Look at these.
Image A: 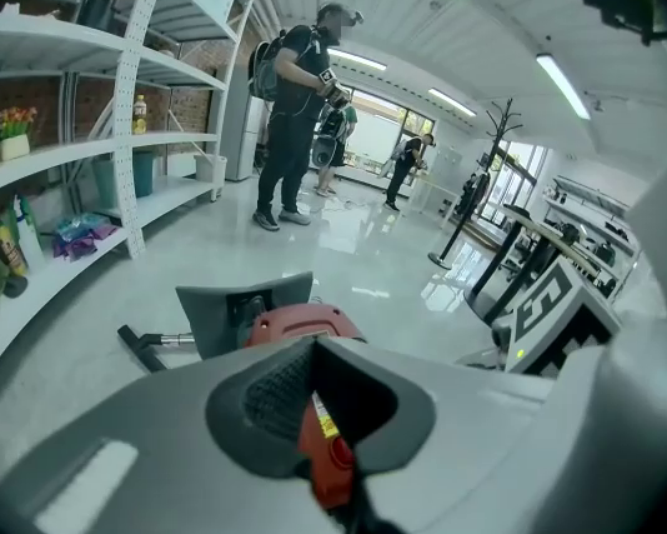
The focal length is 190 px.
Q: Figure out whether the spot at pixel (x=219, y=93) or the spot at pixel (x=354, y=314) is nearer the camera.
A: spot at pixel (x=354, y=314)
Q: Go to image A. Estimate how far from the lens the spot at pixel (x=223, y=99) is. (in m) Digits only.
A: 0.990
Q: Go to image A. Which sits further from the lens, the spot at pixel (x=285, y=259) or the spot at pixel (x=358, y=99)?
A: spot at pixel (x=358, y=99)
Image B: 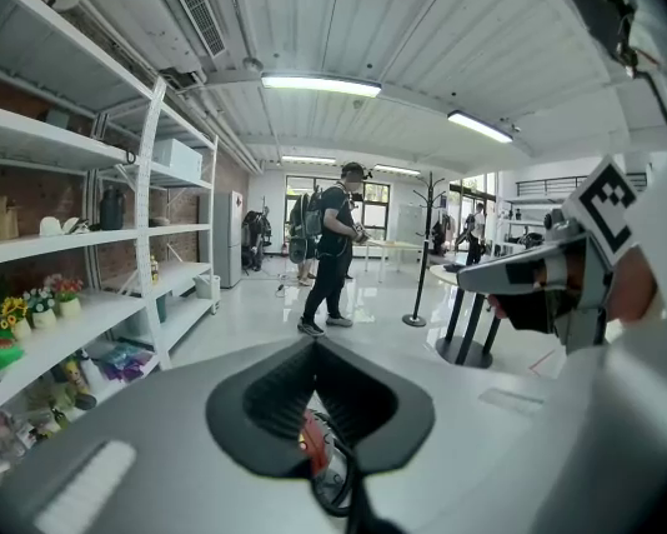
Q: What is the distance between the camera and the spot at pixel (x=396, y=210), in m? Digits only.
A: 5.554
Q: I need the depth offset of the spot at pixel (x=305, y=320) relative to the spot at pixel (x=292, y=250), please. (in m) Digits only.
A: -1.147
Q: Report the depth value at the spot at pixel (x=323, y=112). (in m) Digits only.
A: 2.468
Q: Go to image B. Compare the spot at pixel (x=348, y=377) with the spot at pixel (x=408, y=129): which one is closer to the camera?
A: spot at pixel (x=348, y=377)
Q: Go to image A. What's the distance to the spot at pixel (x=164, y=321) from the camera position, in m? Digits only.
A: 0.543
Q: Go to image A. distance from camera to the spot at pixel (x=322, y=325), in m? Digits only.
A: 0.279
